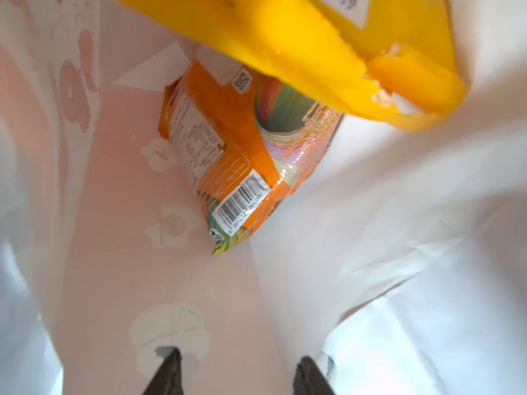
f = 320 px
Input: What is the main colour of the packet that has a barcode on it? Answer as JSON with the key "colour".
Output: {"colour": "orange"}
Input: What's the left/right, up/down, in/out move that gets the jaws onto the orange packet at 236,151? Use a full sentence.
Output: To touch the orange packet at 236,151, the robot must shift its gripper 0.0 in right, 0.7 in up and 4.9 in forward.
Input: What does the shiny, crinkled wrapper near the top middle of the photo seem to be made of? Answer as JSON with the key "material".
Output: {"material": "plastic film"}
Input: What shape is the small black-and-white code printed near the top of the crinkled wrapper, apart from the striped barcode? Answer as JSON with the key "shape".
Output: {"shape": "square"}
